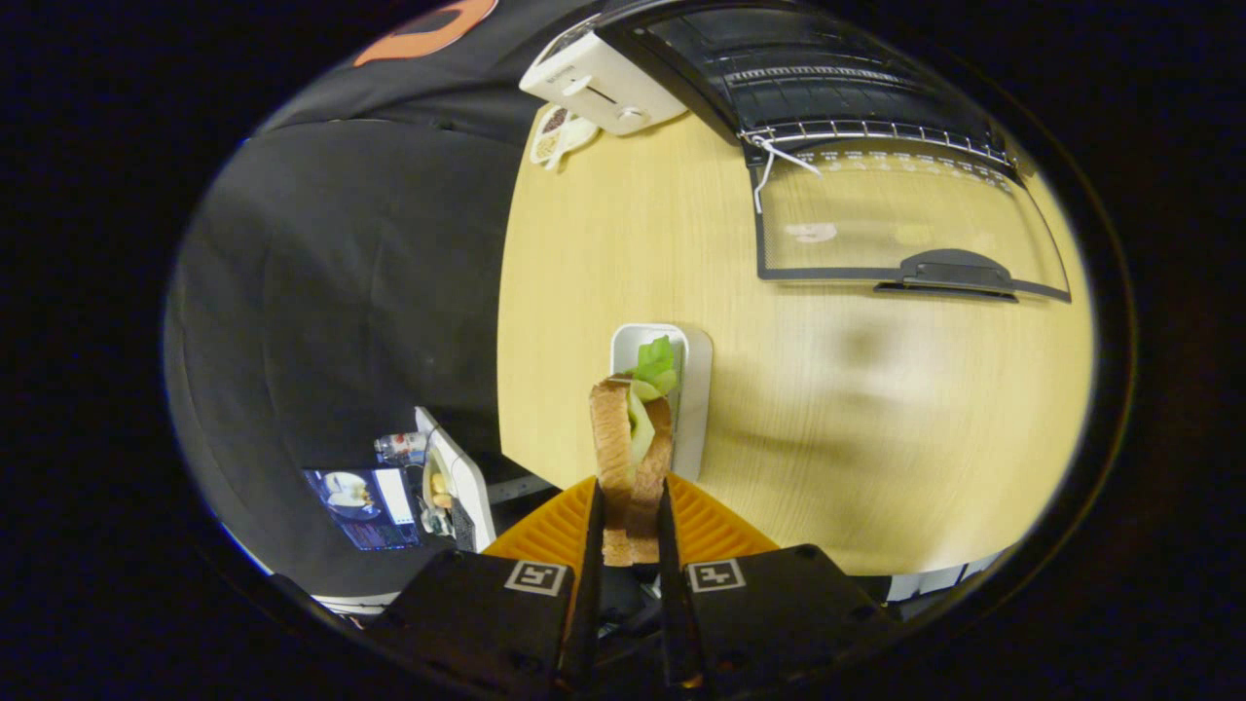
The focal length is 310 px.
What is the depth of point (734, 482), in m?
0.234
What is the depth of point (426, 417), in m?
0.709
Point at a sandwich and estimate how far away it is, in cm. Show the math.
Location: (625, 436)
Edges: (596, 451), (672, 451)
Size in pixels = 672 - 596 = 76 px
Real size ≈ 3.2 cm
Depth = focal length × real size / size in pixels = 310 × 3.2 / 76 = 13.1 cm
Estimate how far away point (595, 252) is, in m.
0.336
